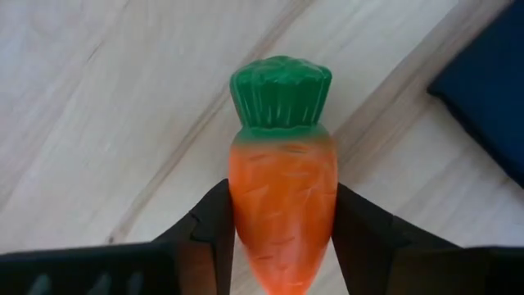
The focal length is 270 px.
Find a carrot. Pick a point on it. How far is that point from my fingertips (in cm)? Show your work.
Where the fingertips would meet: pixel (288, 196), depth: about 11.0 cm
Carrot: pixel (282, 156), depth: about 8.1 cm
Ahead = object depth - fingertip depth = 8.1 - 11.0 = -2.9 cm
Right of the fingertips: about -0.4 cm
Down from the fingertips: about -1.7 cm
Distance = sqrt(ahead^2 + right^2 + down^2) = sqrt((-2.9)^2 + (-0.4)^2 + (-1.7)^2) = 3.4 cm
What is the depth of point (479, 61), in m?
0.089
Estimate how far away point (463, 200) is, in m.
0.117
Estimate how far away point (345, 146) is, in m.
0.112
